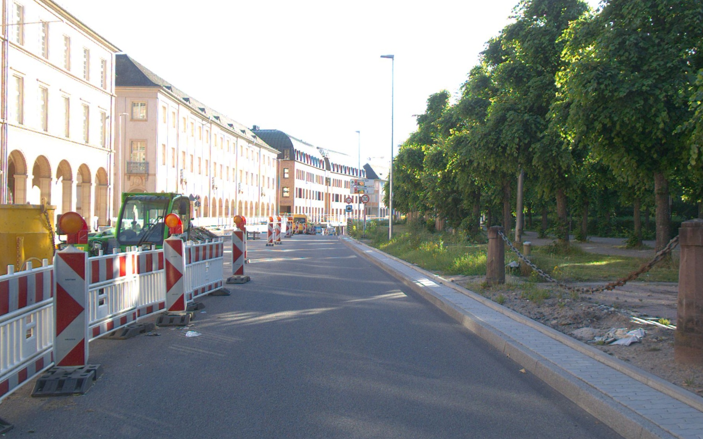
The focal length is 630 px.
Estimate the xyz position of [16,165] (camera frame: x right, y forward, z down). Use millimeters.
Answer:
(-19051, 36258, -2906)

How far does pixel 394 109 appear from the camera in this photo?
30121 mm

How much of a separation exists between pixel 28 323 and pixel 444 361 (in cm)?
406

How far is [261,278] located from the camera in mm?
15981

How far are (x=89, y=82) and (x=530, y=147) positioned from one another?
34.4 metres

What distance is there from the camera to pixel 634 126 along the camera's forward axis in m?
16.4

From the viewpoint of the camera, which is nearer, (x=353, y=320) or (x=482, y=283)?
(x=353, y=320)

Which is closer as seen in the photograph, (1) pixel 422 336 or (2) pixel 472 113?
(1) pixel 422 336

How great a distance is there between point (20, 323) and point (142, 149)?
221ft

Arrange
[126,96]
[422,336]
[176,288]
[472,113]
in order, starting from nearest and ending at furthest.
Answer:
[422,336] < [176,288] < [472,113] < [126,96]

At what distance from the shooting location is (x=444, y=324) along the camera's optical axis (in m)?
9.13

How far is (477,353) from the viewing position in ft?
23.7

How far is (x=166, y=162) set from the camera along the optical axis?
64453mm

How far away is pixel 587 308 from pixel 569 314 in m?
0.30

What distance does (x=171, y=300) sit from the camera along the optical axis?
935 cm

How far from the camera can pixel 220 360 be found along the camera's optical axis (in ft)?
22.5

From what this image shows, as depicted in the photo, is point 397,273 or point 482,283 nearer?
point 482,283

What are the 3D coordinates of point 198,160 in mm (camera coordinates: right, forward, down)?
(-18814, 78170, -6903)

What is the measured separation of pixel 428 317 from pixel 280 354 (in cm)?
324

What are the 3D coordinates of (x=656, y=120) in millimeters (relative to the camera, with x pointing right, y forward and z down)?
(7701, 15884, -2392)

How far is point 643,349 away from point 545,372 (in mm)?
1051

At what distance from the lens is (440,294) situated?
37.2 feet

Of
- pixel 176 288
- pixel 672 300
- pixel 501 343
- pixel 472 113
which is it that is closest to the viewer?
pixel 501 343
